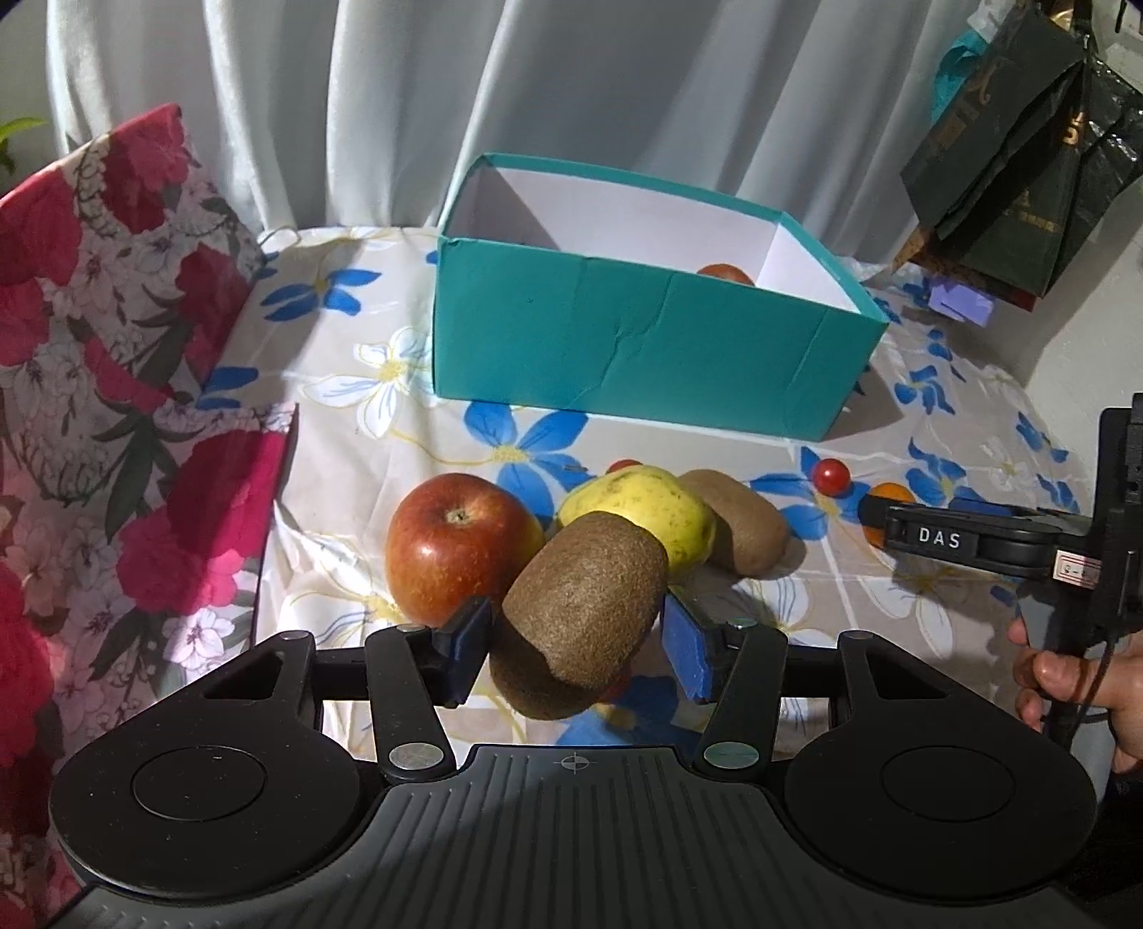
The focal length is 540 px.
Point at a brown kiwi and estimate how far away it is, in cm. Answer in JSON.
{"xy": [585, 601], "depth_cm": 13.1}
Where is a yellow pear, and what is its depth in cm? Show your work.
Position in the image: (644, 494)
Endpoints: (583, 485), (713, 543)
Size in pixels = √((713 - 583)² + (543 - 485)²) = 142 px
True size ≈ 6.5 cm
Distance from the camera = focal length × true size / size in pixels = 540 × 6.5 / 142 = 24.7 cm
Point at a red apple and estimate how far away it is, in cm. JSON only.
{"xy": [462, 537], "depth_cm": 20.1}
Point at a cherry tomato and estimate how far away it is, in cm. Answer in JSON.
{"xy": [831, 479], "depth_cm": 32.5}
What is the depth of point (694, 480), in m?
0.275
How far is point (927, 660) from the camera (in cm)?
25.5
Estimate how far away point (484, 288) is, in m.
0.276
